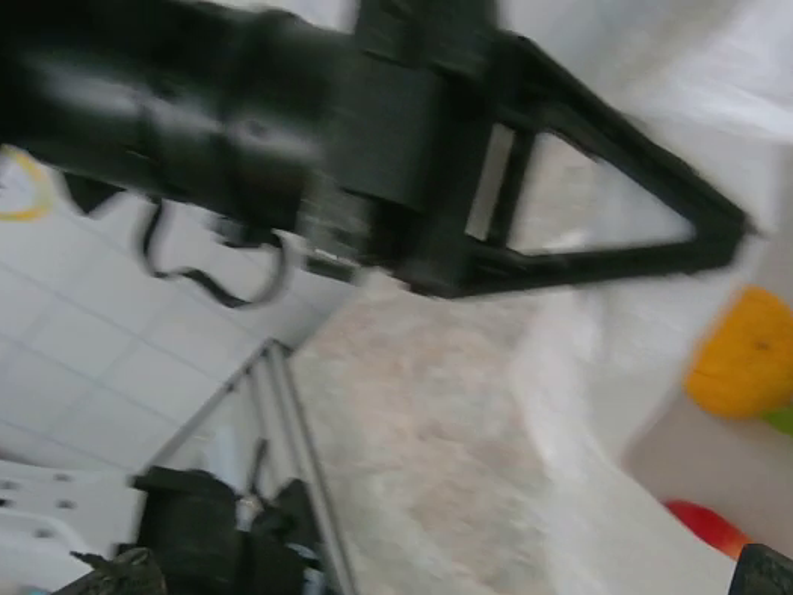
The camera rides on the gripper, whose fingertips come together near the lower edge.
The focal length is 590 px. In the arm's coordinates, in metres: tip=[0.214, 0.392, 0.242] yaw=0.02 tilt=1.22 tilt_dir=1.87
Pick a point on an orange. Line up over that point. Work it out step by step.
Orange: at (748, 354)
Spot straight below the gripper: below the picture
Error right in the picture ≈ 0.042 m
Error up in the picture ≈ 0.151 m
Picture right, in the arm's axes = (cos(yaw), sin(yaw)) = (cos(0.02), sin(0.02)) = (1.000, 0.020)
Picture up, in the arm's axes = (-sin(yaw), cos(yaw)) = (-0.020, 1.000)
Move = error right × picture right + error up × picture up = 0.042 × (1.000, 0.020) + 0.151 × (-0.020, 1.000) = (0.039, 0.152) m
Goal = tip + move = (0.214, 0.392) + (0.039, 0.152) = (0.253, 0.544) m
Distance to move = √(0.039² + 0.152²) = 0.157 m
Lined up already (within 0.02 m)? 0.157 ≥ 0.02, so no
